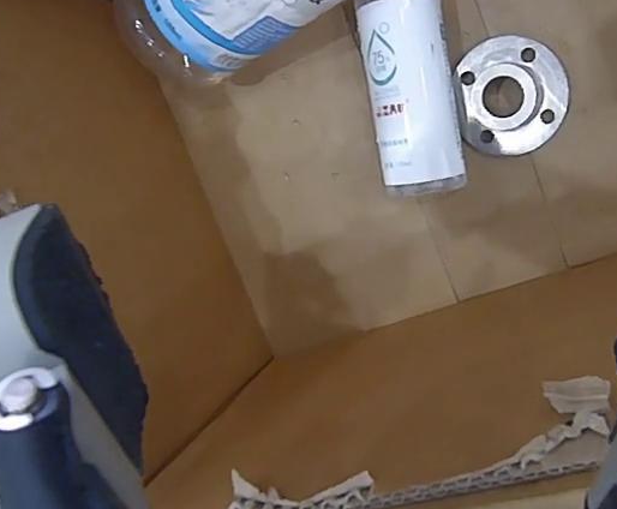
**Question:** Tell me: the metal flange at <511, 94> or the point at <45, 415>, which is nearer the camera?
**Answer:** point at <45, 415>

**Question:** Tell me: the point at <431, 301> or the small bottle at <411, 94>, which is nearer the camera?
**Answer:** small bottle at <411, 94>

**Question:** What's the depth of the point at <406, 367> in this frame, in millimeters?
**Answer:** 260

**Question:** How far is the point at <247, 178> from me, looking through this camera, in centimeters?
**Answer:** 32.9

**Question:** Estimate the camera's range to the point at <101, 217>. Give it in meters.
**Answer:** 0.276

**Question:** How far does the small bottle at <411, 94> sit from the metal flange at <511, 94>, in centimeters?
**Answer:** 5.5

